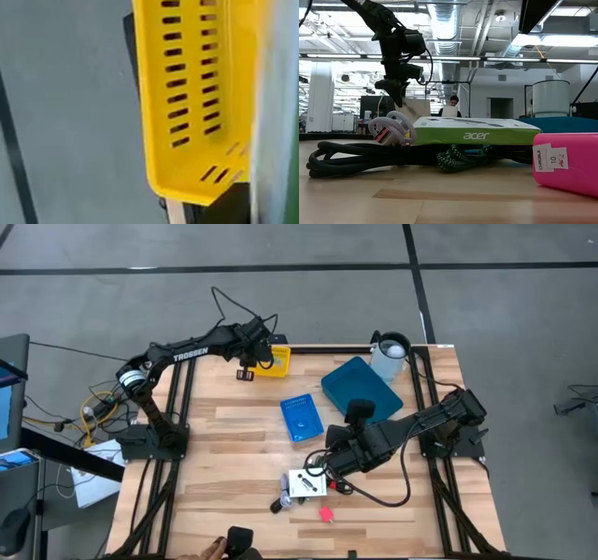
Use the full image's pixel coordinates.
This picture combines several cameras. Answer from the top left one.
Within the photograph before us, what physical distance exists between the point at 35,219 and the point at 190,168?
5.804 ft

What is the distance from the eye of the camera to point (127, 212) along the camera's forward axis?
155.2 centimetres

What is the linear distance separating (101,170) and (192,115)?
1.393 m

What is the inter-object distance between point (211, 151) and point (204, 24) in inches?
2.37

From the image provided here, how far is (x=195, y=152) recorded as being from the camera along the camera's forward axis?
21.0cm

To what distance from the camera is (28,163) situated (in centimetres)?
180.7

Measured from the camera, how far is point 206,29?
21.1 cm

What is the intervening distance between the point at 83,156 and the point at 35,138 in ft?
0.760

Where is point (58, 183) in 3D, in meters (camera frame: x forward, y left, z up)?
(1.728, 0.316, -0.261)

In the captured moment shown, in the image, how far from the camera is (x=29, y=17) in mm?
1607

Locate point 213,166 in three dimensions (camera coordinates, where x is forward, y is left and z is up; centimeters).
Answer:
(20.5, -3.0, -2.5)

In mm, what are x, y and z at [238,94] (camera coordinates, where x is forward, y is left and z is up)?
(222, -45, 9)

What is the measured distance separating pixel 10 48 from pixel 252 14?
5.220ft

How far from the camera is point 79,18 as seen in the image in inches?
57.94

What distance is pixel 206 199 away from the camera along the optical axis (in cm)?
18.7

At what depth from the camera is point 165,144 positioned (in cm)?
19.8

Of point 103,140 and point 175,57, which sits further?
point 103,140

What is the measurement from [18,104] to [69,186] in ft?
1.149

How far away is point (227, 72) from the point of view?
8.74 inches
